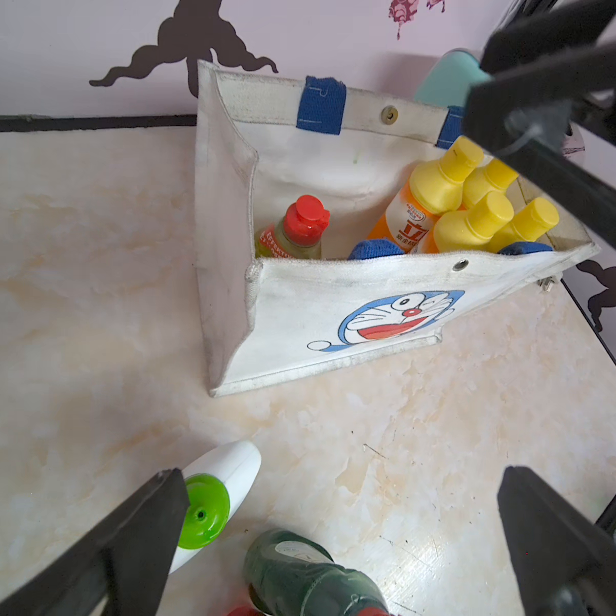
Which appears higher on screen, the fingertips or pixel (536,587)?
the fingertips

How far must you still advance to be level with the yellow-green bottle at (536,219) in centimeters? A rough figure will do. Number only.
23

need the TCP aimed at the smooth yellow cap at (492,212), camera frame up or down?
up

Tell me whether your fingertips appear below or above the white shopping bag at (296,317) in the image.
below

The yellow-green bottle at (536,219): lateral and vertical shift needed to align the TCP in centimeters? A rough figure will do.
right by 17 / up by 1

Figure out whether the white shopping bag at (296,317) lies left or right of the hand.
left

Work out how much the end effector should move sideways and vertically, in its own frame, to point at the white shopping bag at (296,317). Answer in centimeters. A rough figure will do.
left by 3 / down by 4

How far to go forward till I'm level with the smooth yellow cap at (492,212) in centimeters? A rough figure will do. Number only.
21

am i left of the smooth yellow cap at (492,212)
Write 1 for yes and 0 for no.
1

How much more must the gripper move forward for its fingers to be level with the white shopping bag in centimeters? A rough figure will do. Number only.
15

